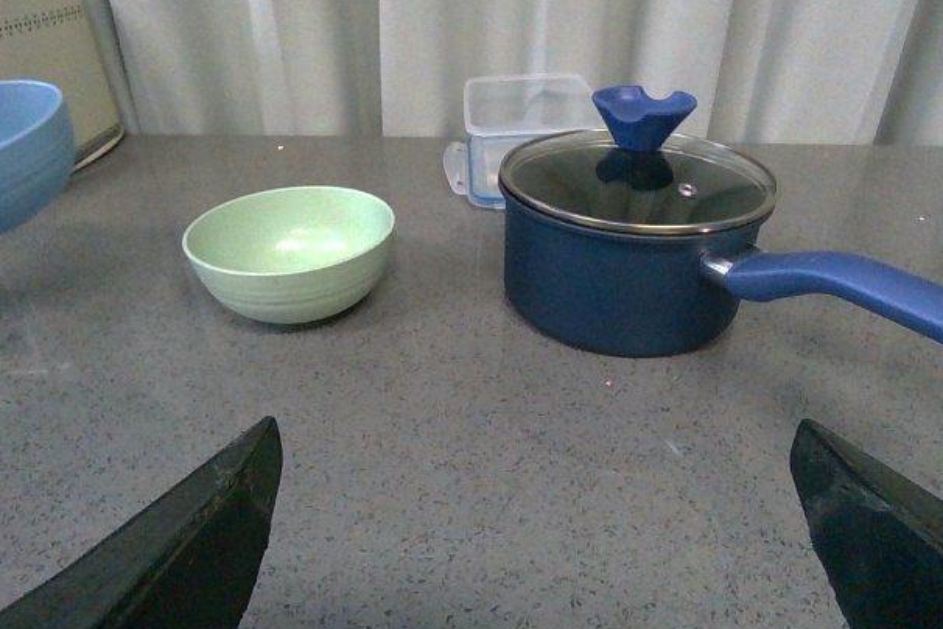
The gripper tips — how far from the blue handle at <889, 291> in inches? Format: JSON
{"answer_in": 9.0}
